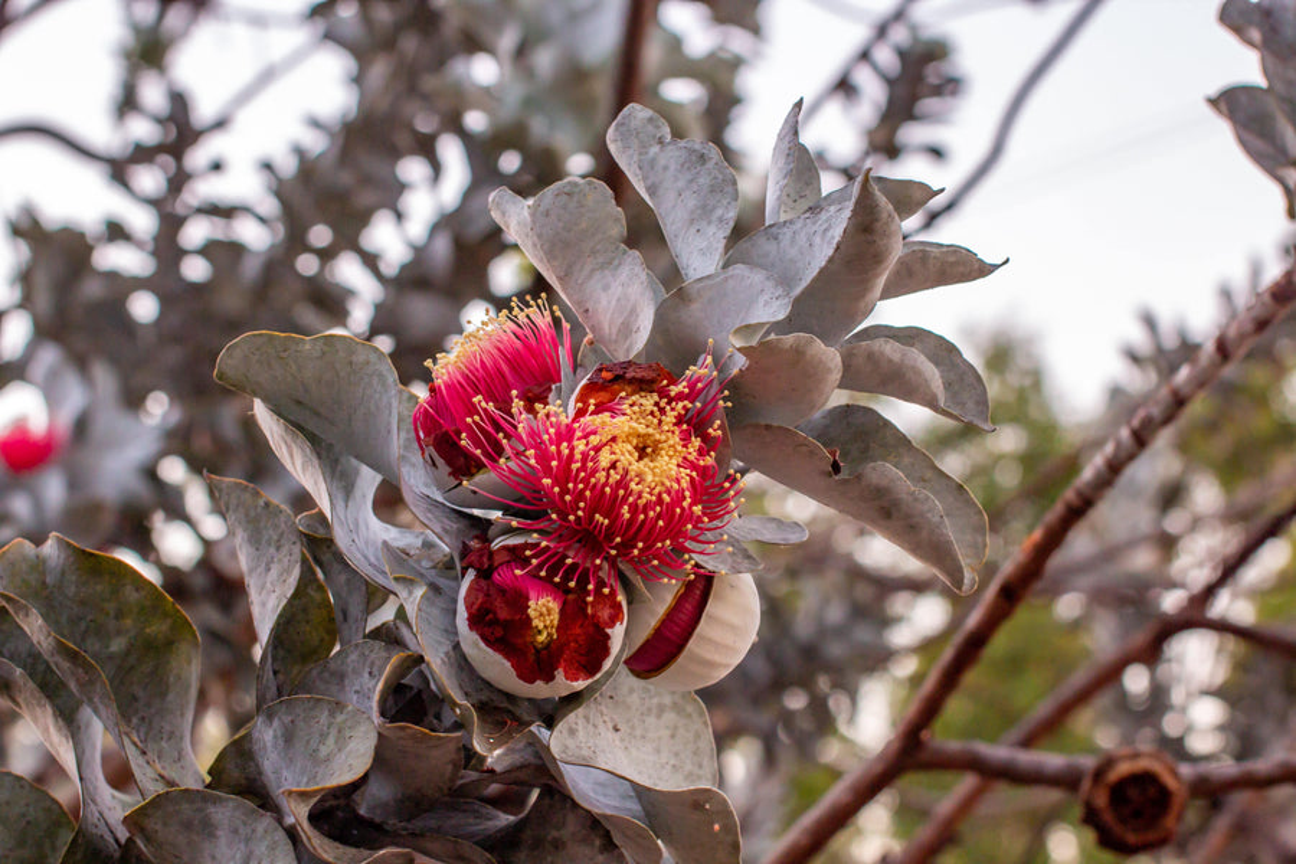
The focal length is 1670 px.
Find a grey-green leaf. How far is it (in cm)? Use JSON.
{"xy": [857, 493], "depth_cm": 31.0}
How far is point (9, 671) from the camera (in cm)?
31.6
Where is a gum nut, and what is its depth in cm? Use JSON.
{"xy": [542, 658], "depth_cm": 29.6}
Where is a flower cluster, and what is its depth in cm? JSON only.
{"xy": [575, 496], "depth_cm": 31.3}
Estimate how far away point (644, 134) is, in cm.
33.6
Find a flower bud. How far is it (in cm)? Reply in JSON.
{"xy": [533, 625], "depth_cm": 29.5}
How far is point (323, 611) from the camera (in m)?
0.33
